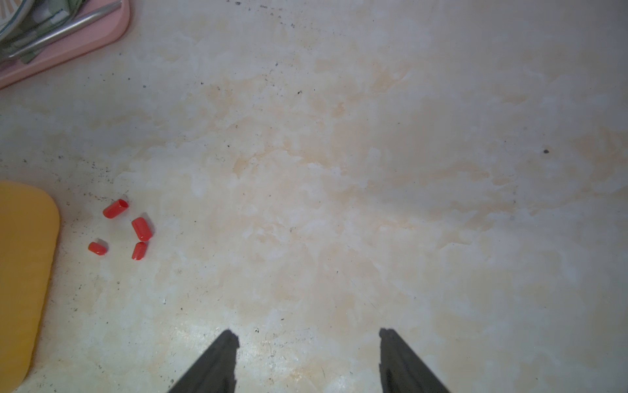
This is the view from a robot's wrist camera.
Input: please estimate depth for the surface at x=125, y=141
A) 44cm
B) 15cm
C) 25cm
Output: C
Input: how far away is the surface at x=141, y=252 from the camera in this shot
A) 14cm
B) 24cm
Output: B
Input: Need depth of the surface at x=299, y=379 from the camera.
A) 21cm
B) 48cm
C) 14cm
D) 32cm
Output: A
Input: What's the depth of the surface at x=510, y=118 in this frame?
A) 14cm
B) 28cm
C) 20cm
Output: C
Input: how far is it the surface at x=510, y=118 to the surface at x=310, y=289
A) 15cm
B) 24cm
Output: B
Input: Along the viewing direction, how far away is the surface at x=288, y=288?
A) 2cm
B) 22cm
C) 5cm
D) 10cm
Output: B
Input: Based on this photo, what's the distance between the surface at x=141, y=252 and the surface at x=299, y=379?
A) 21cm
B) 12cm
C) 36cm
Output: A
